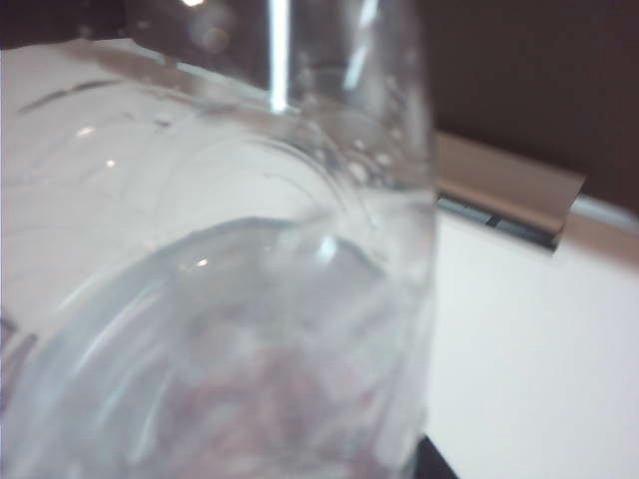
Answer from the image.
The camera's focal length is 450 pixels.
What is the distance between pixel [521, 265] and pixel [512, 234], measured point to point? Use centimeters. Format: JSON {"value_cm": 6.3}
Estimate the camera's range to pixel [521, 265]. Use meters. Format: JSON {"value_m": 0.437}
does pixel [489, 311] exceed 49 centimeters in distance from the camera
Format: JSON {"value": false}
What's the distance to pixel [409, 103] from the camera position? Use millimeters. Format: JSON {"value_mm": 585}
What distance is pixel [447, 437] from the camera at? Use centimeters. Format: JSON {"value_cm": 26.2}
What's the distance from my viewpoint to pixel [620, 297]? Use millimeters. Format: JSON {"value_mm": 410}
